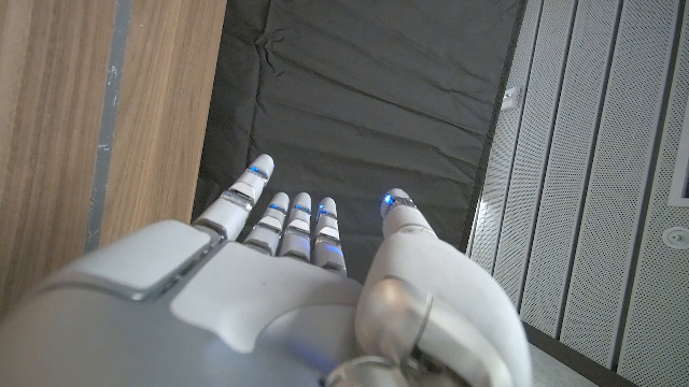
> depth of pixel (x=306, y=141)
In inches, please. Number only.
24.3
> Find the distance between pixel (x=602, y=96) and pixel (x=306, y=141). In inches, please. Number only.
55.3
> depth of pixel (x=168, y=139)
In inches, please. Number only.
12.6
> What's the distance from my viewpoint to pixel (x=556, y=366) (inches)? Number only.
39.3
> Is pixel (x=573, y=245) in excess of 100 inches from the lens?
Nope.
> What is the direct line distance between pixel (x=556, y=366) and pixel (x=564, y=154) (inches)? Number only.
35.6
